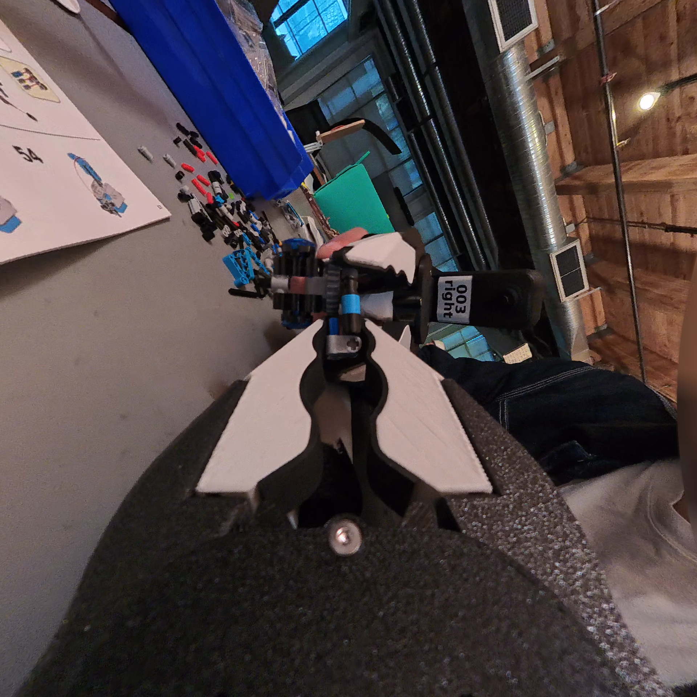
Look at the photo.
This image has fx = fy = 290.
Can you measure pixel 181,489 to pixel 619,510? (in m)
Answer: Just about 0.438 metres.
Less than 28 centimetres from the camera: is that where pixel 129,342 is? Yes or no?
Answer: yes
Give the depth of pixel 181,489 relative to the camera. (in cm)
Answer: It's about 6.3 centimetres away.
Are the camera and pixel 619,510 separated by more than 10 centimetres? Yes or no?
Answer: yes
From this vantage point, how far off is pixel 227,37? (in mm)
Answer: Looks like 336 millimetres.
